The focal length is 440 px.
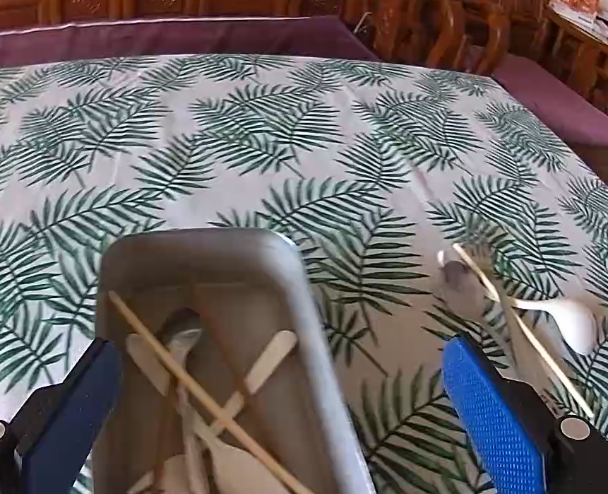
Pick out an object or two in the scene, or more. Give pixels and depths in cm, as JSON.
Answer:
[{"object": "grey metal tray", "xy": [284, 256], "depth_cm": 27.9}]

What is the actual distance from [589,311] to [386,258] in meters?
0.191

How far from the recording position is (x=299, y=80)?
576mm

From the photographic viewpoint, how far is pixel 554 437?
74 millimetres

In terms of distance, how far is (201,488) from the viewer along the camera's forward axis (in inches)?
7.78

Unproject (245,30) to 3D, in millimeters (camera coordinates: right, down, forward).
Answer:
(-147, -554, 1008)

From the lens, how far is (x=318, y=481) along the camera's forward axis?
0.219 m

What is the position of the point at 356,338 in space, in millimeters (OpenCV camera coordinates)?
(37, 63, 296)

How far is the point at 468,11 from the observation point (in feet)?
2.736

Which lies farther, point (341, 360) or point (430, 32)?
point (430, 32)

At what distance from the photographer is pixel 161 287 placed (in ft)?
0.940

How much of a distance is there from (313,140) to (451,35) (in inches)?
19.79

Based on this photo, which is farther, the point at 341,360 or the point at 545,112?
the point at 545,112

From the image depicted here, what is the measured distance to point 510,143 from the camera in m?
0.563

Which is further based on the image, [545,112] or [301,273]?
[545,112]

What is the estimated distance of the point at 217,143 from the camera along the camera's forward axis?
0.433m

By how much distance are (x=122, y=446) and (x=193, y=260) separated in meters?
0.129

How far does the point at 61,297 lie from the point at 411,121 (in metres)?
0.464
